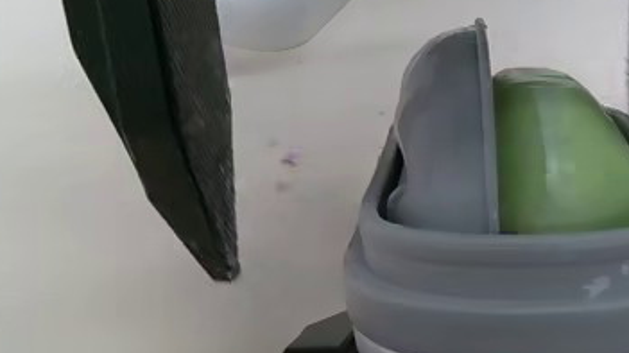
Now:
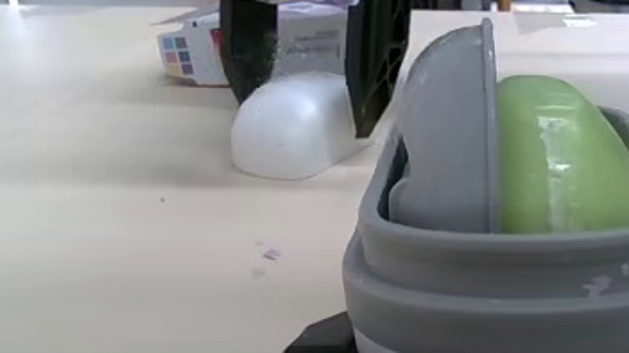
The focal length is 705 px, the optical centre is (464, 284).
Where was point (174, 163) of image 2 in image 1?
hidden
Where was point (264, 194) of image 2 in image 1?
[261, 75]
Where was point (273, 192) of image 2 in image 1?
[270, 71]
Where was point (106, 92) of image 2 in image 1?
out of view
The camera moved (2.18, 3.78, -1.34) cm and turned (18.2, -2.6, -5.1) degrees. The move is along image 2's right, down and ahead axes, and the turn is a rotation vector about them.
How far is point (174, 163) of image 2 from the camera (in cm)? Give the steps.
Match in image 1: hidden, so can't triangulate
Estimated depth: about 30.6 cm
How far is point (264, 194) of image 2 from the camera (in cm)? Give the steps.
Match in image 1: (261, 75)
Lens distortion: small
Without the rotation = (261, 75) rotated by (-18.2, 2.6, 5.1) degrees = (312, 291)
Disparity in y = 291 - 194 = 97 px
Pixels from centre = 291 - 284 = 7 px
Depth = (focal length * move down - pixels from centre * move ahead) / disparity = (705 * 3.78 - 7 * (-1.34)) / 97 = (2664.9 - (-9.38)) / 97 = 2674.28 / 97 = 27.6 cm
